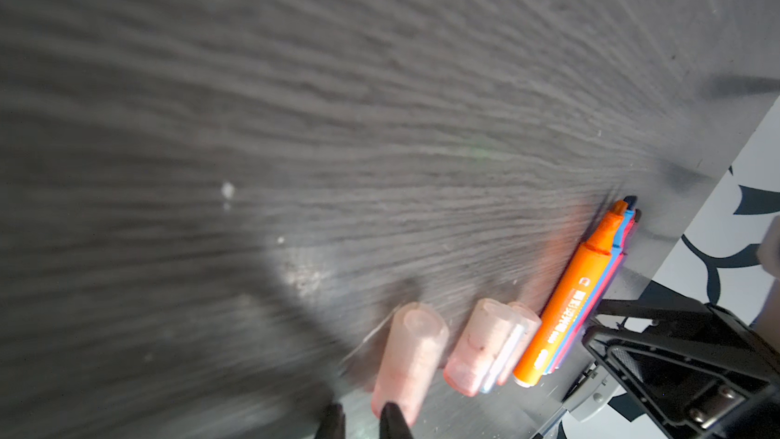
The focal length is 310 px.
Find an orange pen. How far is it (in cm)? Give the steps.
Pixel: (588, 265)
Edges: (522, 386), (623, 201)
Apparent span = sqrt((623 - 522)**2 + (386 - 201)**2) = 211 px
Physical span ~ 12.0 cm
Distance from the camera = focal length * physical span / apparent span = 310 * 12.0 / 211 = 17.6 cm
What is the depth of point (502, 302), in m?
0.143
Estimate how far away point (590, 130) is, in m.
0.113
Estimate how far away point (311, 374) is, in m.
0.081
